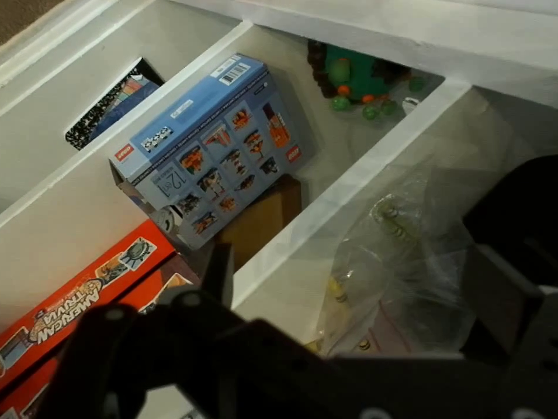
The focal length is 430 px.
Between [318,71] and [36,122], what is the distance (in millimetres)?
442

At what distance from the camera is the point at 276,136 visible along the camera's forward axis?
50.7 cm

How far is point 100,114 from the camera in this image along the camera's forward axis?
2.313ft

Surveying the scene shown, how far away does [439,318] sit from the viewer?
0.908 feet

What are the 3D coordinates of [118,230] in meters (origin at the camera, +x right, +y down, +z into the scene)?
(-0.192, 0.025, 0.505)

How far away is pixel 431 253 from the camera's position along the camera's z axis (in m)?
0.318

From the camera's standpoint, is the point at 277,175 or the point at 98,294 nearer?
the point at 98,294

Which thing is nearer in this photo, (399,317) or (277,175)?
(399,317)

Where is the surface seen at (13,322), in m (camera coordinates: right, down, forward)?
(-0.305, 0.129, 0.483)

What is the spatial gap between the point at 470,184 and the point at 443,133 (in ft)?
0.265

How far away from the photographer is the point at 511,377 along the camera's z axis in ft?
0.260

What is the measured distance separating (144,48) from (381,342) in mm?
636

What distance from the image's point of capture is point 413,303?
0.267 metres

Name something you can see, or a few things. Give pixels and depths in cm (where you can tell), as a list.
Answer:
- notebook (102, 110): 70.5 cm
- red American Trivia box (70, 298): 48.1 cm
- blue LEGO box (222, 157): 47.5 cm
- clear plastic bag (415, 263)
- green toy (356, 72): 54.9 cm

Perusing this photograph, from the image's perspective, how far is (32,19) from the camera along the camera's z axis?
698mm

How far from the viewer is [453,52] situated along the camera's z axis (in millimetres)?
291

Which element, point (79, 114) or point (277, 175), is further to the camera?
point (79, 114)
